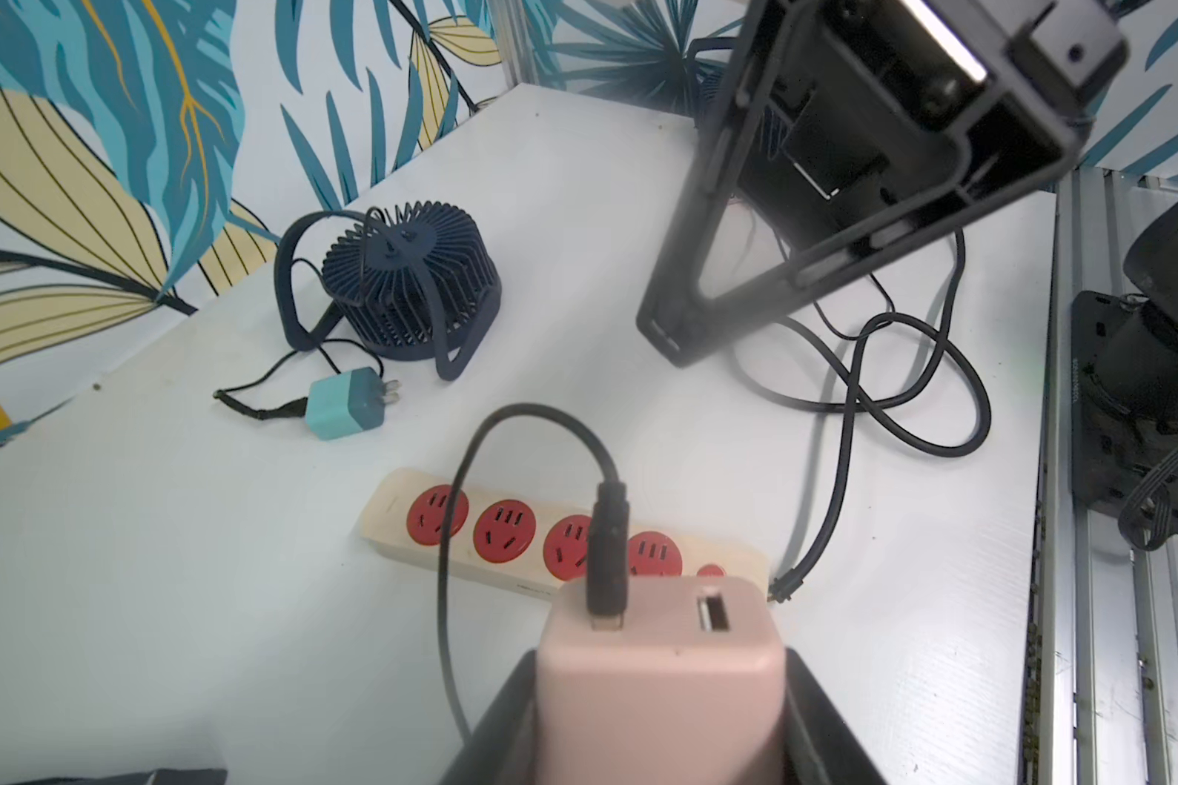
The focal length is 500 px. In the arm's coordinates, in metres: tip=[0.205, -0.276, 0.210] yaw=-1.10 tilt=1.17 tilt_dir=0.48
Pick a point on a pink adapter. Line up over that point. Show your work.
Pink adapter: pixel (659, 705)
Spot straight below the gripper: (657, 666)
Offset right in the image ≈ 0.001 m
Offset up in the image ≈ -0.009 m
Image right, in the arm's axes = (cos(yaw), sin(yaw)) = (cos(-1.10), sin(-1.10)) = (0.454, -0.891)
Image up, in the arm's axes = (-sin(yaw), cos(yaw)) = (0.891, 0.454)
Move = offset right · image right + offset up · image up = 0.001 · (0.454, -0.891) + (-0.009) · (0.891, 0.454) = (-0.008, -0.005) m
New position = tip + move = (0.205, -0.276) + (-0.008, -0.005) = (0.197, -0.281) m
Length of the move = √((-0.008)² + (-0.005)²) = 0.009 m
Lined up before moving (within 0.02 m)? 0.009 < 0.02, so yes
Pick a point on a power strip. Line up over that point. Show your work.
Power strip: pixel (562, 551)
Spot straight below the gripper: (657, 666)
Offset right in the image ≈ -0.060 m
Offset up in the image ≈ 0.094 m
Image right, in the arm's axes = (cos(yaw), sin(yaw)) = (cos(-1.10), sin(-1.10)) = (0.454, -0.891)
Image up, in the arm's axes = (-sin(yaw), cos(yaw)) = (0.891, 0.454)
Move = offset right · image right + offset up · image up = -0.060 · (0.454, -0.891) + 0.094 · (0.891, 0.454) = (0.057, 0.096) m
New position = tip + move = (0.205, -0.276) + (0.057, 0.096) = (0.262, -0.180) m
Length of the move = √(0.057² + 0.096²) = 0.112 m
Lined up before moving (within 0.02 m)? 0.112 ≥ 0.02, so no
